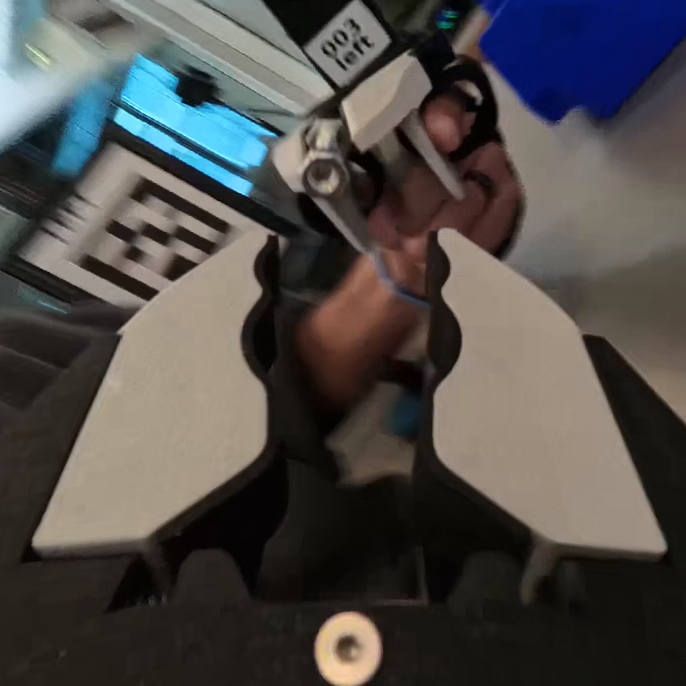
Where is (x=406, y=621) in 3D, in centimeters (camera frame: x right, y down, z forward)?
(0.6, 2.5, 5.5)

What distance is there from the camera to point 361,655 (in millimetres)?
55

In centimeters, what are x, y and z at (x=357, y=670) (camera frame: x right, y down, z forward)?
(0.1, 2.9, 5.3)

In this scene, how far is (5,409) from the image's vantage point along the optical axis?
395 millimetres

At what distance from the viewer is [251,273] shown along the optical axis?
108 millimetres

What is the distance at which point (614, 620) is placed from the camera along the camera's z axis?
59mm

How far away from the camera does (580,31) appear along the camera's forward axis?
0.941 ft

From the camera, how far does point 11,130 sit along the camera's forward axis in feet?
10.130

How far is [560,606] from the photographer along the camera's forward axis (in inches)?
2.64

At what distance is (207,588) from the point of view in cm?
6.1

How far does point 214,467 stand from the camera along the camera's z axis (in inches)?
2.88
